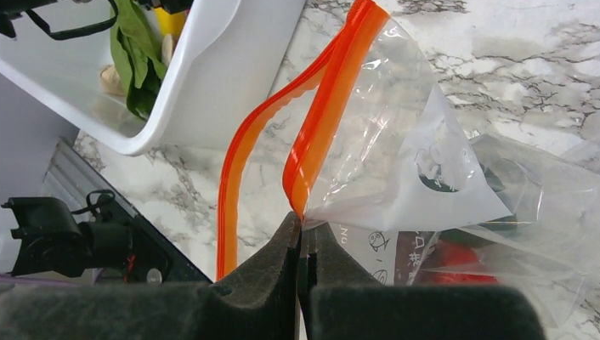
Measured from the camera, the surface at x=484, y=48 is 31 cm away.
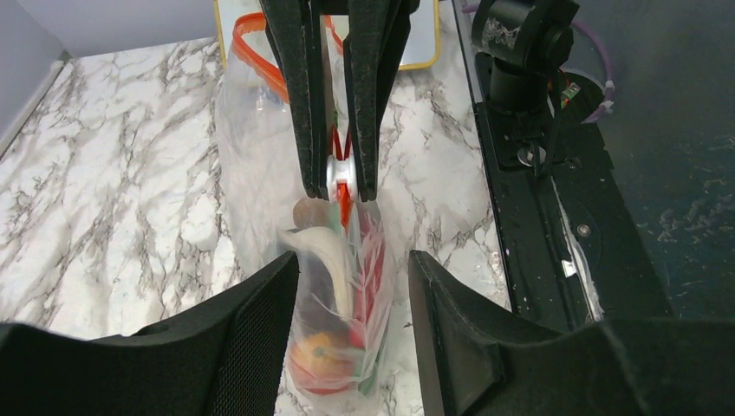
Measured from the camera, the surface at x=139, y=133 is 55 cm away.
